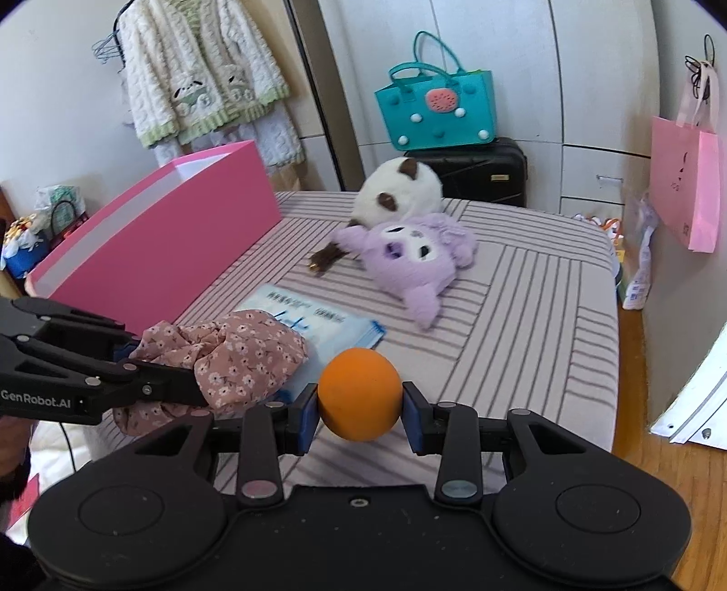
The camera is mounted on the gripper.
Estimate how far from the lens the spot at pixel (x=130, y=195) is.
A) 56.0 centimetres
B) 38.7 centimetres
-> B
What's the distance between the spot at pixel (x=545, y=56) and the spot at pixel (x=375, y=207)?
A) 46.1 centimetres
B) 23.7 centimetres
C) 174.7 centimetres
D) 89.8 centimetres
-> D
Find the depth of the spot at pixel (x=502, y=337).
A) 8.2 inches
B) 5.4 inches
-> A
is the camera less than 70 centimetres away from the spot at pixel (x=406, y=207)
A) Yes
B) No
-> A
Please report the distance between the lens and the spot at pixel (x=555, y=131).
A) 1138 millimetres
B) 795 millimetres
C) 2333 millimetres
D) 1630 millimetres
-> B
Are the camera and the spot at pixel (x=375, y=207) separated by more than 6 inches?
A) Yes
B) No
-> A
